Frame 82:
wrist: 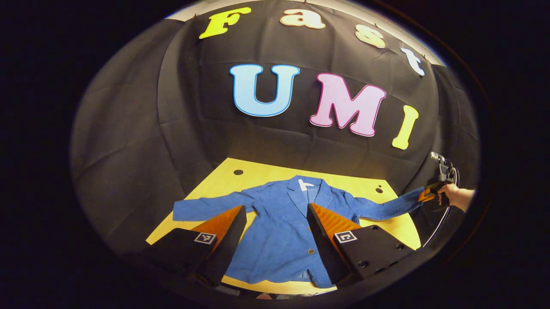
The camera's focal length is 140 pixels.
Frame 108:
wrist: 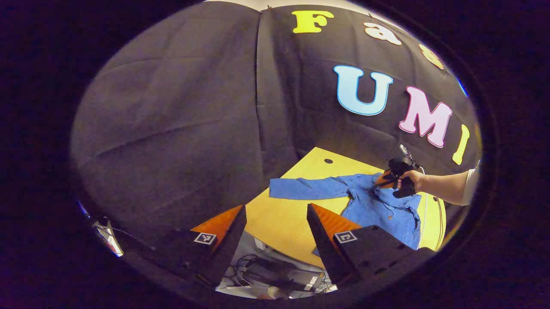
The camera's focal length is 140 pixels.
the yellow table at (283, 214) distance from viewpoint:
0.409 m
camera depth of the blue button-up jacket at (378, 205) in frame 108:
0.404 m
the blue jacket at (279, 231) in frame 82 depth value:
0.406 m
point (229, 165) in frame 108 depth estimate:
0.738 m
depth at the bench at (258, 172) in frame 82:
0.739 m
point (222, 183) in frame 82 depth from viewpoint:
0.611 m
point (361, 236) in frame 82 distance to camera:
0.064 m
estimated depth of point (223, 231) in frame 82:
0.087 m
